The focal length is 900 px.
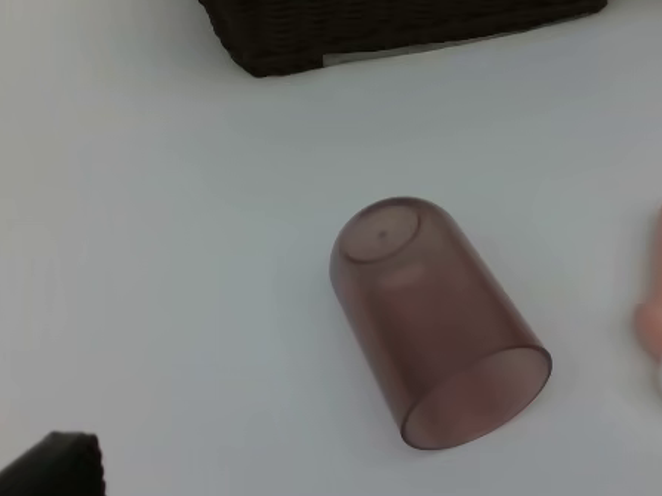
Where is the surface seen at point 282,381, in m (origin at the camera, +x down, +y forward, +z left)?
(0.056, 0.382, 0.021)

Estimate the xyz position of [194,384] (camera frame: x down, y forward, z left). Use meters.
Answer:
(0.058, 0.384, 0.057)

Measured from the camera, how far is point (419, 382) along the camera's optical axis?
321 millimetres

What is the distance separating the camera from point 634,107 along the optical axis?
472 mm

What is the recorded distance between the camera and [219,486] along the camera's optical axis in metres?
0.355

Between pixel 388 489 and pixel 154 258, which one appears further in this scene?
pixel 154 258

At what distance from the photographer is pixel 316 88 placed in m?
0.497

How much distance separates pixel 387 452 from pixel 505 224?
0.430 feet

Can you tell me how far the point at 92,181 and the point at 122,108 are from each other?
0.175ft

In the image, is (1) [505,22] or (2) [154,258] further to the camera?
(1) [505,22]

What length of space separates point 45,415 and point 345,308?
131 mm

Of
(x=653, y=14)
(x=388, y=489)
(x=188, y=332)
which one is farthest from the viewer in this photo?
(x=653, y=14)

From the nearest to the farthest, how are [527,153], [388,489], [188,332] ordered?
[388,489] < [188,332] < [527,153]

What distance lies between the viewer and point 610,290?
0.400m

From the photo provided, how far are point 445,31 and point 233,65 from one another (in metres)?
0.121

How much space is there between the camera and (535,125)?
1.537ft

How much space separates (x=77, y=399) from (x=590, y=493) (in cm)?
21.1

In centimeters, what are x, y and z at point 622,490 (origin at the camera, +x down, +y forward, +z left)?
(9.3, 34.2, -11.1)

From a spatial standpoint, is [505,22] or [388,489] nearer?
[388,489]

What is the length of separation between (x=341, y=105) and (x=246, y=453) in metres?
0.206

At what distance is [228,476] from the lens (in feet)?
1.172

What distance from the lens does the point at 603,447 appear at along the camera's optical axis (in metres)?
0.353

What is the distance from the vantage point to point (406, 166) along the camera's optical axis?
456mm
